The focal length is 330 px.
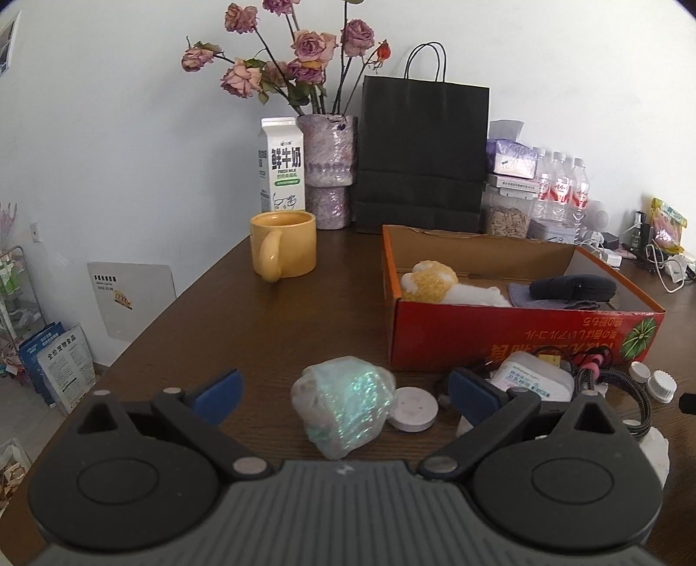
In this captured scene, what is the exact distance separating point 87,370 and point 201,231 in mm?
949

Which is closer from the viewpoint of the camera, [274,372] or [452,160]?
[274,372]

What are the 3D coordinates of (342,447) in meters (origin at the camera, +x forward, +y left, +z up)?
(0.167, 0.002, -0.087)

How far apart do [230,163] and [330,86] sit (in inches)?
12.23

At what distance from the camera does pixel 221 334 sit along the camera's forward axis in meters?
0.32

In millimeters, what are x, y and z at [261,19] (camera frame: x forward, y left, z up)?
(558, 204, 651)

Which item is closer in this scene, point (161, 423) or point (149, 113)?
point (161, 423)

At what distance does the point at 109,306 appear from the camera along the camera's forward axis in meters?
0.98

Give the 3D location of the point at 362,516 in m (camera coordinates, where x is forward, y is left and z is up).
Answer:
(0.045, -0.003, -0.038)

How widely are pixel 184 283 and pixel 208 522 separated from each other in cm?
98.0

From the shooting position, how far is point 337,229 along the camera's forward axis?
671 mm

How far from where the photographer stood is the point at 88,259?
910 mm

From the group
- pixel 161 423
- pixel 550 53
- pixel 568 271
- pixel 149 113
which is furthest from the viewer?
pixel 149 113

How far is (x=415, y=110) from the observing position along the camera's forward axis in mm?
554

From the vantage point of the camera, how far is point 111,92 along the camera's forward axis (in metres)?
0.65

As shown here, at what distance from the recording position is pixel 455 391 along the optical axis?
12.8cm

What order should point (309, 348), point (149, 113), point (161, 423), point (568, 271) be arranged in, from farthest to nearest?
point (149, 113)
point (568, 271)
point (309, 348)
point (161, 423)

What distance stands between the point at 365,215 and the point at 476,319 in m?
0.45

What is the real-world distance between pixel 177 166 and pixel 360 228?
531 mm

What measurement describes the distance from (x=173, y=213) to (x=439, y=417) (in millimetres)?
858

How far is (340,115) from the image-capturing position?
1.832 ft

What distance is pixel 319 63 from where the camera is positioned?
1.475 ft

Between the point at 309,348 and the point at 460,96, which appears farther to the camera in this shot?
the point at 460,96
